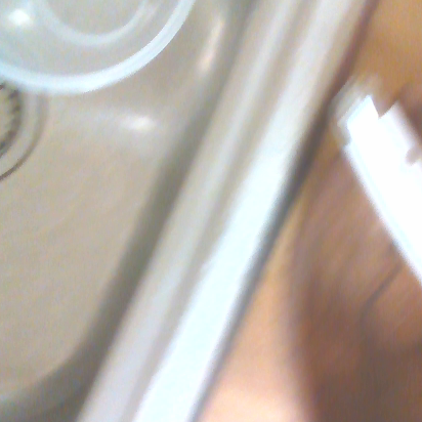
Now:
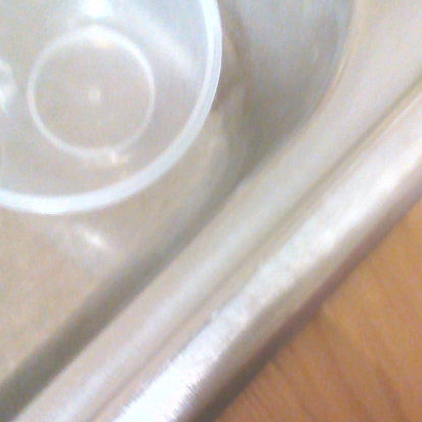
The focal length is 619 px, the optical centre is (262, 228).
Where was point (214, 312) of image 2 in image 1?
[282, 69]
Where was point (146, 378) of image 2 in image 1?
[252, 135]
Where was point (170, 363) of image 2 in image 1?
[265, 117]
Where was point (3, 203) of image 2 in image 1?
[68, 91]
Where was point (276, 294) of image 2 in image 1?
[323, 37]
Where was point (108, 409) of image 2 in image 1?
[234, 166]
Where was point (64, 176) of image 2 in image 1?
[96, 66]
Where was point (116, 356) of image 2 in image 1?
[224, 129]
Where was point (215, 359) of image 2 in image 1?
[296, 102]
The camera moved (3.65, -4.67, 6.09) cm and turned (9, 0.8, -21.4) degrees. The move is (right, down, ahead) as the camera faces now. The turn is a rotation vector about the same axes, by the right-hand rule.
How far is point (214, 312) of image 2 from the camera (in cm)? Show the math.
Match in image 1: (282, 69)
Lens distortion: small
With the camera's turn undone = (282, 69) rotated by (-9, -0.8, 21.4) degrees = (311, 183)
Parallax in y = 183 - 312 = -129 px
Pixels from centre = 183 - 228 = -45 px
Depth = (focal length * move down - pixels from centre * move ahead) / parallax = (619 * (-4.67) - (-45) * 6.09) / (-129) = (-2890.73 - (-274.05)) / (-129) = -2616.68 / (-129) = 20.3 cm
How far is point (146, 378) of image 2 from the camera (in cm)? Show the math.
Match in image 1: (252, 135)
Lens distortion: small
With the camera's turn undone = (252, 135) rotated by (-9, -0.8, 21.4) degrees = (260, 232)
Parallax in y = 232 - 378 = -146 px
Pixels from centre = 232 - 228 = 4 px
Depth = (focal length * move down - pixels from centre * move ahead) / parallax = (619 * (-4.67) - 4 * 6.09) / (-146) = (-2890.73 - 24.36) / (-146) = -2915.09 / (-146) = 20.0 cm
